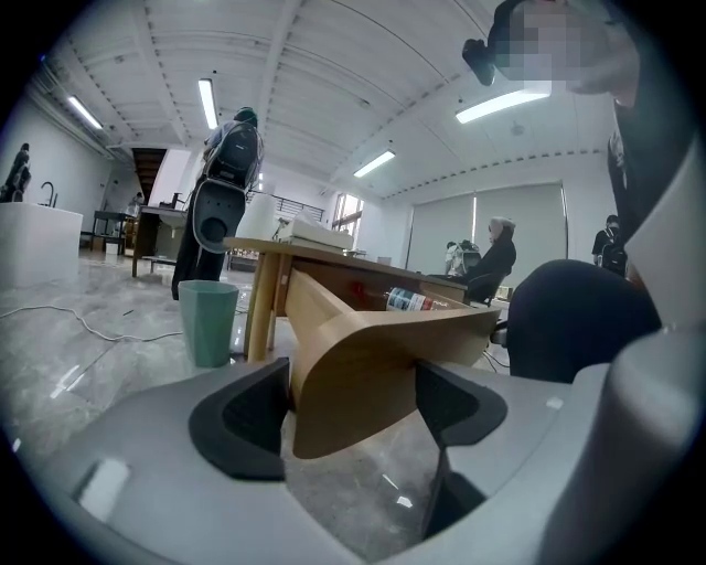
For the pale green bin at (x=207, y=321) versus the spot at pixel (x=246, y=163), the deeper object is the spot at pixel (x=246, y=163).
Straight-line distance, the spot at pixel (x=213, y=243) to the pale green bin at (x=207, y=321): 58.5 cm.
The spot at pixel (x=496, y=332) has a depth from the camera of 24.2 cm.
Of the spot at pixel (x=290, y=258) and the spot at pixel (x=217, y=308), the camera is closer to the spot at pixel (x=290, y=258).
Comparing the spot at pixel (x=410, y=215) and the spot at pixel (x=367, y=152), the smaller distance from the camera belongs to the spot at pixel (x=367, y=152).
